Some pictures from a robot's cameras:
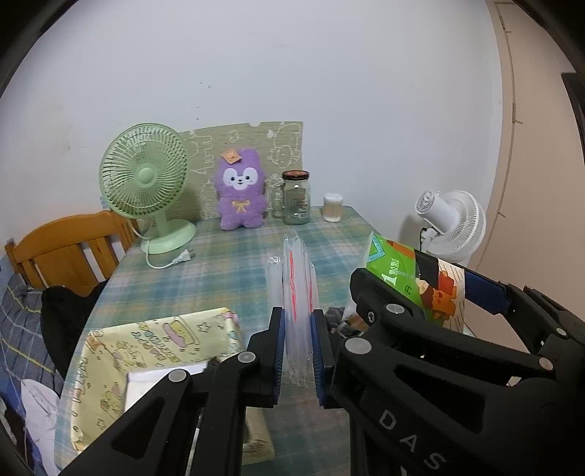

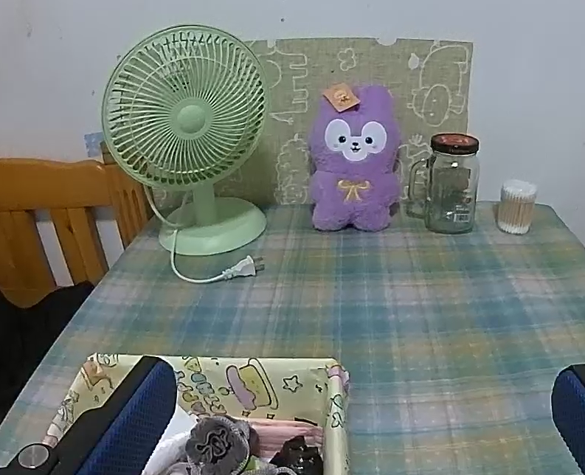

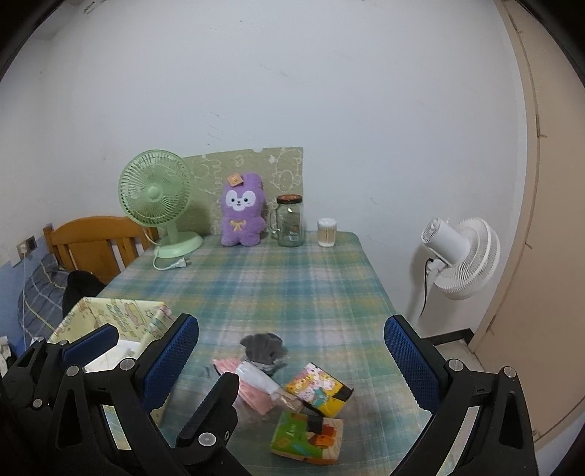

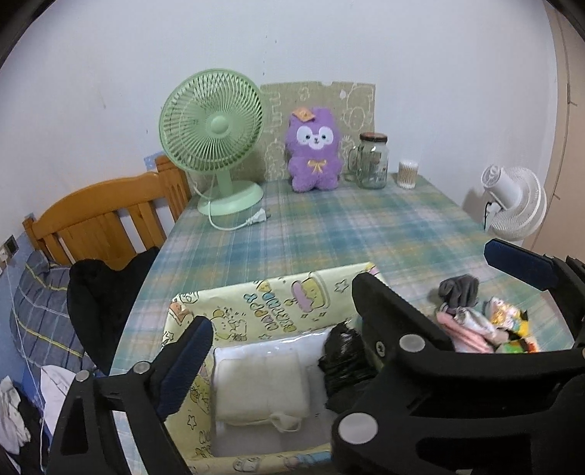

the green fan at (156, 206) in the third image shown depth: 51 cm
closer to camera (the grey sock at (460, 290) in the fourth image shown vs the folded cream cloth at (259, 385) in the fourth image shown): the folded cream cloth
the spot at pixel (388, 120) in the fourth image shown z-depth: 60 cm
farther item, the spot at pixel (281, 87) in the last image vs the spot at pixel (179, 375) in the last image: the spot at pixel (281, 87) in the last image
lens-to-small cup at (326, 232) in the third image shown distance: 63 cm
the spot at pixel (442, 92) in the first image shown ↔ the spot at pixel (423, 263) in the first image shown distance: 93 cm
